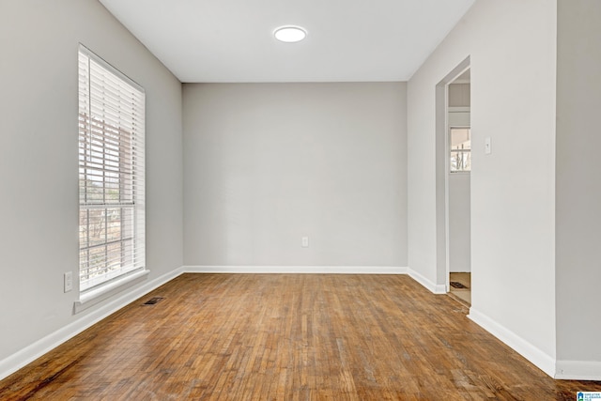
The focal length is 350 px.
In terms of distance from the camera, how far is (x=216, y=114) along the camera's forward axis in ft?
15.4

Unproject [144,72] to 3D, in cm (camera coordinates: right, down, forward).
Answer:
(-158, -129, 357)

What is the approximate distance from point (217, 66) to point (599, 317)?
3983 mm

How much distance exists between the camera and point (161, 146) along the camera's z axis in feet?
13.3

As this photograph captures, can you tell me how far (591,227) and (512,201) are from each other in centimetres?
47

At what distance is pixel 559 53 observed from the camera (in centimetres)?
185

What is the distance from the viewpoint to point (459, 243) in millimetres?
4484

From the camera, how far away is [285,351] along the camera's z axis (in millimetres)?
2205

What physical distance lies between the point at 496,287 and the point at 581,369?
69cm

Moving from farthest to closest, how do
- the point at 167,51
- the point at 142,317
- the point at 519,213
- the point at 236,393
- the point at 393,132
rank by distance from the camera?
the point at 393,132 > the point at 167,51 > the point at 142,317 > the point at 519,213 > the point at 236,393

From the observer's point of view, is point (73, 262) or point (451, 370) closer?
point (451, 370)

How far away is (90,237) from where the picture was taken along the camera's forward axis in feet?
8.87

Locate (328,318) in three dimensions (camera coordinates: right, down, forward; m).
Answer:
(0.22, 0.95, 2.84)

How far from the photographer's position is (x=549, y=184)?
1904mm

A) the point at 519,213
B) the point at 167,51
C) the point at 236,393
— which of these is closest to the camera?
the point at 236,393

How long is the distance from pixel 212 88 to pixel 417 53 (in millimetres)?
2590

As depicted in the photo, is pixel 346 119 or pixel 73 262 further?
pixel 346 119

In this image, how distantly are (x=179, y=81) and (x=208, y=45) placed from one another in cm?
128

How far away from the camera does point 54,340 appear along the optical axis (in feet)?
7.45

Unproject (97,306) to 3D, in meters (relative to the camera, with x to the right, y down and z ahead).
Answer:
(-1.59, 0.83, 2.76)

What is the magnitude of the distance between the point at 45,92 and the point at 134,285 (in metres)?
1.88

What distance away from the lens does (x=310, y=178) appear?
467 centimetres

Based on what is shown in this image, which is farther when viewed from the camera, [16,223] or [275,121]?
[275,121]
